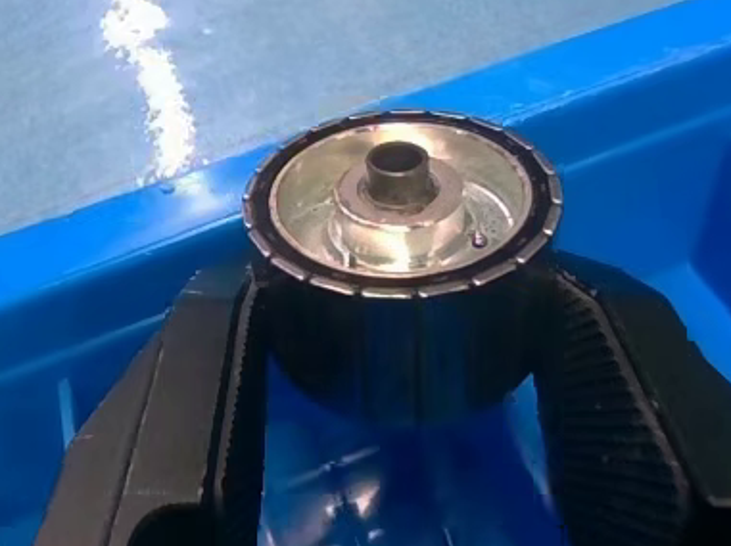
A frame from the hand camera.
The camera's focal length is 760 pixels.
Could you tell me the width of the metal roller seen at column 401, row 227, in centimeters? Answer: 3.2
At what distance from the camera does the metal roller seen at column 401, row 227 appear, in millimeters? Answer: 85
